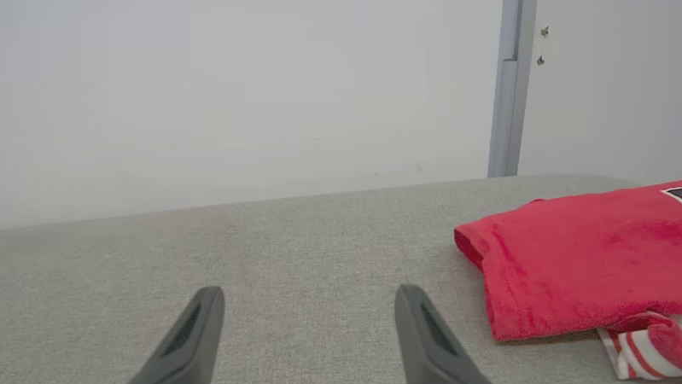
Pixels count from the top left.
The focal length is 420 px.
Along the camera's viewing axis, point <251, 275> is 323 millimetres out.
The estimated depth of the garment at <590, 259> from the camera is 260 millimetres.
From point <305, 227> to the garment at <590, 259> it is 222 millimetres.
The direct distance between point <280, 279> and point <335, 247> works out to 59 millimetres.
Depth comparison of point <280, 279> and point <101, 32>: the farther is point <101, 32>.
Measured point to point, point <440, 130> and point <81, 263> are 499 millimetres apart.
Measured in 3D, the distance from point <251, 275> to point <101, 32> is 435 millimetres.
